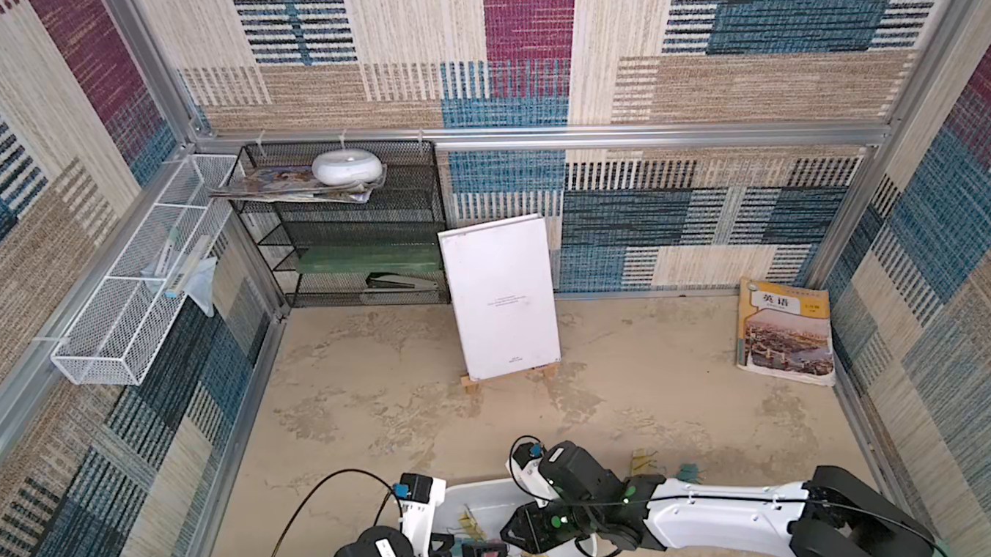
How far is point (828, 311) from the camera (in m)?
1.170
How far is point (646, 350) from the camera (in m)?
1.139
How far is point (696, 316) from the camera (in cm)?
119.8
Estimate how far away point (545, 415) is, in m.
1.041
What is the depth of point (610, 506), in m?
0.687
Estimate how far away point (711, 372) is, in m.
1.096
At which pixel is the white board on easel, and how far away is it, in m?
(506, 311), 0.959 m
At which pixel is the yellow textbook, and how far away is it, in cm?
(784, 330), 114.8 cm
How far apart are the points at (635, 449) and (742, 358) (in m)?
0.309
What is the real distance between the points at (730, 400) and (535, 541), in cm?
51.3
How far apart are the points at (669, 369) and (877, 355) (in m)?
0.384
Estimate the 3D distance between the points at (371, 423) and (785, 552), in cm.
76.1
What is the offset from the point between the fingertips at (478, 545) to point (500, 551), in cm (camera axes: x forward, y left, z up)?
-4.4, -3.1, 0.8
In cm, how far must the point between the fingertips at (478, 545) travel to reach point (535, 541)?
7.8
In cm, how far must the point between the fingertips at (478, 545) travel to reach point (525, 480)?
12.1
